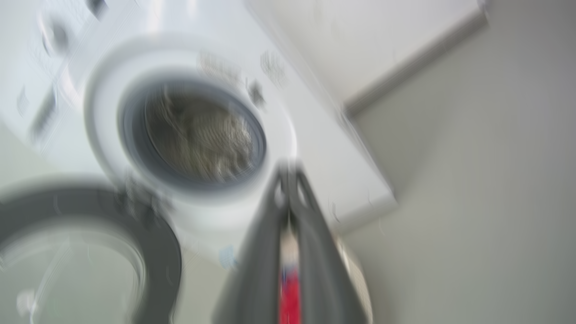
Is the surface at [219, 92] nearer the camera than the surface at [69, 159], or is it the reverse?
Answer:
That's the surface at [219, 92].
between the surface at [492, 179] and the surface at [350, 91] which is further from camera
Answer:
I think the surface at [350, 91].
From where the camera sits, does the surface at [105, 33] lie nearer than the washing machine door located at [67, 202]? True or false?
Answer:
True
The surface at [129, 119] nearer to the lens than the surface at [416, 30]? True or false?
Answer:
True
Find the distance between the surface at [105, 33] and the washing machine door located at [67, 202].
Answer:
I get 37.1cm.
